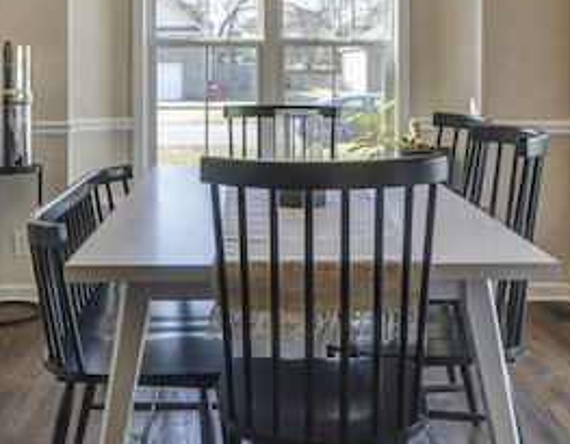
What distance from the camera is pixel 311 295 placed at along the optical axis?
1.82 meters

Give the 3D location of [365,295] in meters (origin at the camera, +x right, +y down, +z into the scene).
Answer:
(0.16, 0.15, 1.93)

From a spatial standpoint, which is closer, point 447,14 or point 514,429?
point 514,429

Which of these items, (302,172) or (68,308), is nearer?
(302,172)

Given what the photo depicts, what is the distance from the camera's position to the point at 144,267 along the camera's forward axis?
1910 mm

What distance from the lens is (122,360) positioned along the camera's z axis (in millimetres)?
2032

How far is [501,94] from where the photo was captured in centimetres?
485

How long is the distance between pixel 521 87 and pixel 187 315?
2.76 m

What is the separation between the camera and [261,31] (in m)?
5.14

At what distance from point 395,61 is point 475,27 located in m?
0.49

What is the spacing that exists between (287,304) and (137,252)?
367 millimetres

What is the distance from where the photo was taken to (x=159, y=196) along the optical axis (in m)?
2.91

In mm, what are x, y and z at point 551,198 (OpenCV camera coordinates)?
(1354, -126, 4914)

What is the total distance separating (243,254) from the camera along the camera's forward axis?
1763 millimetres

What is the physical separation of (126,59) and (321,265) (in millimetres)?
3455

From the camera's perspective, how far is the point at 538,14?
15.8ft

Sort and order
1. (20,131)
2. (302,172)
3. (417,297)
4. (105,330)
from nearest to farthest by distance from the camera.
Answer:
(302,172) < (417,297) < (105,330) < (20,131)

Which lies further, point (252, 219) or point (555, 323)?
point (555, 323)

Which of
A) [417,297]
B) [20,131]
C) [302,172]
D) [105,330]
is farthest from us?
[20,131]

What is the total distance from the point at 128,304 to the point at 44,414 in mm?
1391

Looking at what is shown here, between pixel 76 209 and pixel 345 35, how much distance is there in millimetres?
3030

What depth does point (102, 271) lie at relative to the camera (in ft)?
6.23

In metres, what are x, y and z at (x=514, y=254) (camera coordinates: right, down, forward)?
(0.48, 0.07, 2.03)
